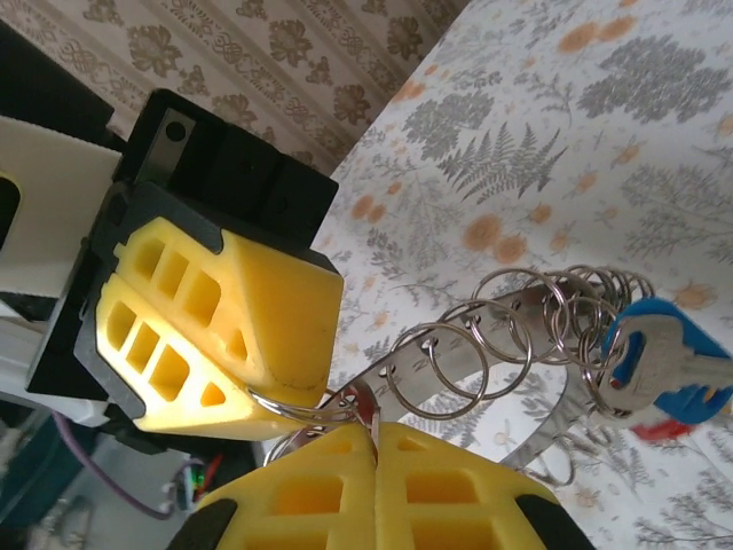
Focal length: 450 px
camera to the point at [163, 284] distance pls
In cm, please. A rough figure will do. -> 11 cm
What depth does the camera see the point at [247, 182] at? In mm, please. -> 152 mm
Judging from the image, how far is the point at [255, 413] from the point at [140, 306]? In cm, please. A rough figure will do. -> 4 cm
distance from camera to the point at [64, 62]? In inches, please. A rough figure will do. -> 23 in
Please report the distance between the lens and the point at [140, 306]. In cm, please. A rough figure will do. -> 11 cm
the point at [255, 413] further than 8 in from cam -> no
